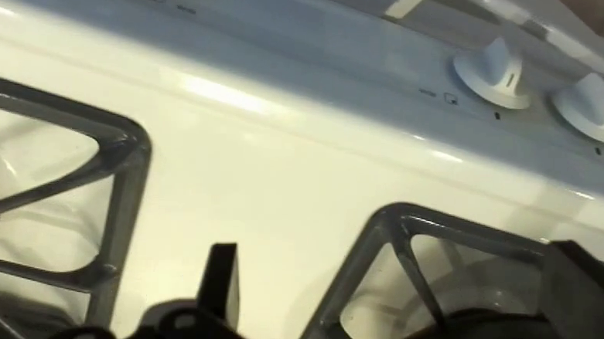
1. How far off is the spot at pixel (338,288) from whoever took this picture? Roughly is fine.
Somewhere near 39 cm.
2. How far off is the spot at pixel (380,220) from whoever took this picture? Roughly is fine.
Somewhere near 36 cm.
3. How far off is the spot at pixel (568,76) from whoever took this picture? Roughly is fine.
Somewhere near 43 cm.
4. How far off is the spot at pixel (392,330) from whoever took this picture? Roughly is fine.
Somewhere near 45 cm.
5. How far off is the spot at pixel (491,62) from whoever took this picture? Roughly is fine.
Somewhere near 38 cm.
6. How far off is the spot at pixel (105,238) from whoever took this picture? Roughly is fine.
Somewhere near 37 cm.
